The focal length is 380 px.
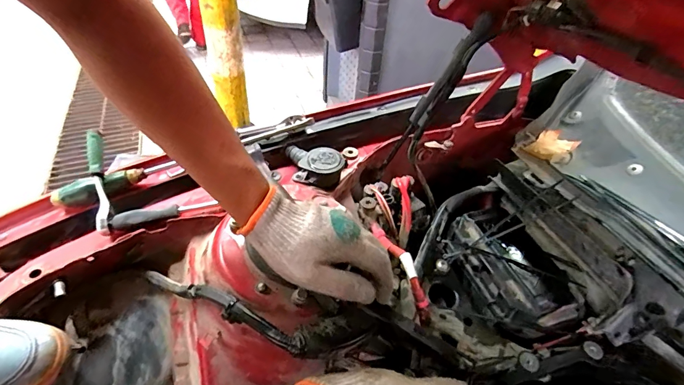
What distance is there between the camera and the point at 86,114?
179.8cm

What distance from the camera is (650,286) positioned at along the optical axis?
1.372 ft

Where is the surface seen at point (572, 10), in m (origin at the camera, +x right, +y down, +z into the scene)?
(0.197, -0.156, 0.326)

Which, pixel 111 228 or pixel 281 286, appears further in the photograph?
pixel 111 228

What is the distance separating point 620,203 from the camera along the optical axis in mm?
440

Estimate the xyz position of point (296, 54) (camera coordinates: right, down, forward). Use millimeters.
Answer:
(-277, -842, 2330)

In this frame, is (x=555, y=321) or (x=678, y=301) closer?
(x=678, y=301)

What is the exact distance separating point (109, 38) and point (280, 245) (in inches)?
8.90

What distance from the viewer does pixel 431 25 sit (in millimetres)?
1138

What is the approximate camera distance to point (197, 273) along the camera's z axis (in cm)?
47.8

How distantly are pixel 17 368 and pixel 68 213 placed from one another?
232 millimetres

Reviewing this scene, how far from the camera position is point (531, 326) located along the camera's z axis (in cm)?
45.1

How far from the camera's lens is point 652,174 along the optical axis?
1.521 feet

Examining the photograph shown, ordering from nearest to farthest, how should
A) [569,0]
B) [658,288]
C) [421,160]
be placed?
[569,0] < [658,288] < [421,160]

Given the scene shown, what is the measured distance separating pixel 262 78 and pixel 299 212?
2118mm

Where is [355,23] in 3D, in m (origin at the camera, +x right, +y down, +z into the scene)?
(0.046, -0.557, 1.260)

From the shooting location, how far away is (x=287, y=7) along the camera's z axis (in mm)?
2353

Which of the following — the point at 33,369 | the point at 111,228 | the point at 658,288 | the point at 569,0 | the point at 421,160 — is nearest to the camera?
the point at 569,0

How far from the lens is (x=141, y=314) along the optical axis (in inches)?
20.06

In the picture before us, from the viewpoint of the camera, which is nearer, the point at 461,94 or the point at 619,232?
the point at 619,232

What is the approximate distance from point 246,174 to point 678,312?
0.459 m

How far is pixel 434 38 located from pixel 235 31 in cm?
69.5

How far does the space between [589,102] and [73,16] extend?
653 millimetres
